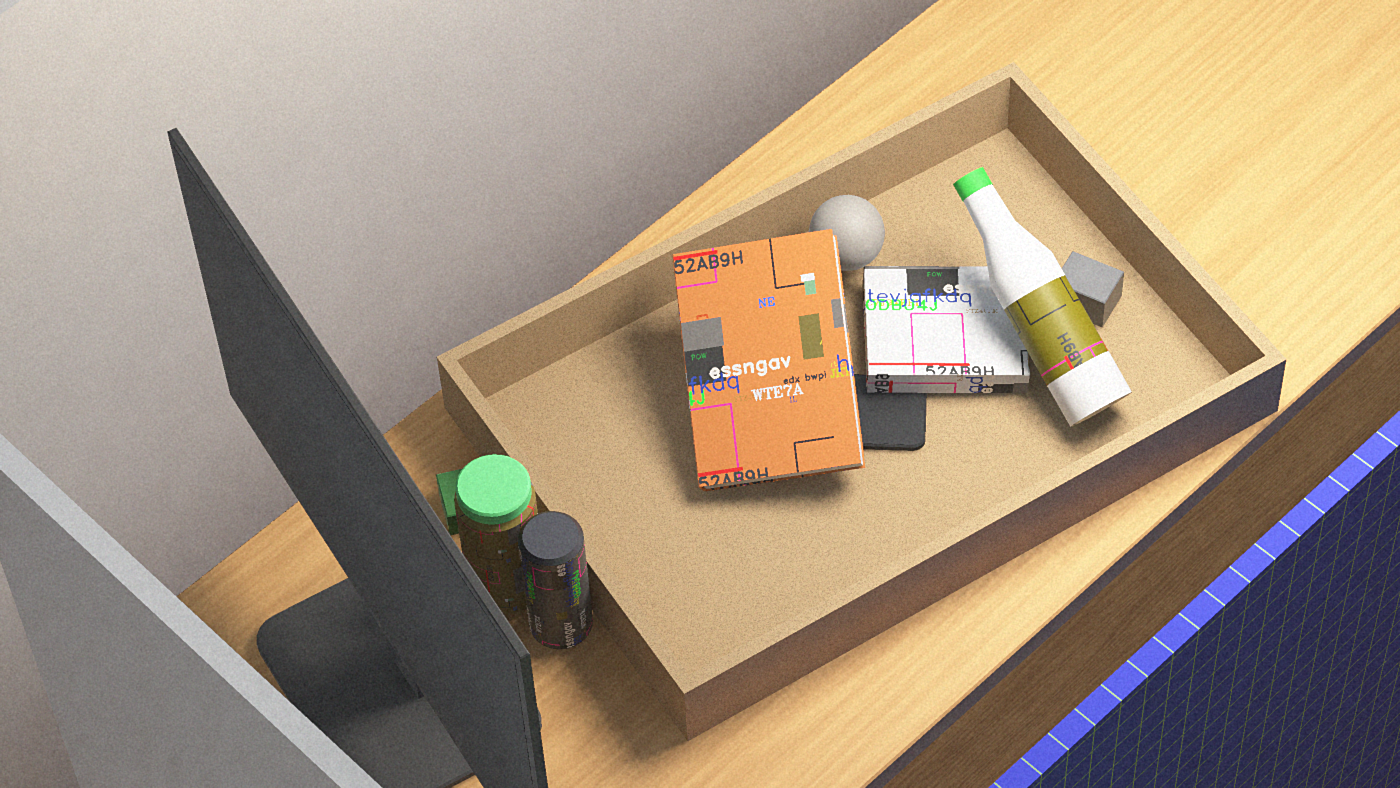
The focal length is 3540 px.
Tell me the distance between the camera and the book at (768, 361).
3.01 m.
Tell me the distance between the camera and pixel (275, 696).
2.48 m.
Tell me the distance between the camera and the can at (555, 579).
2.85 m.
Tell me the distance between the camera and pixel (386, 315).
3.59 m.
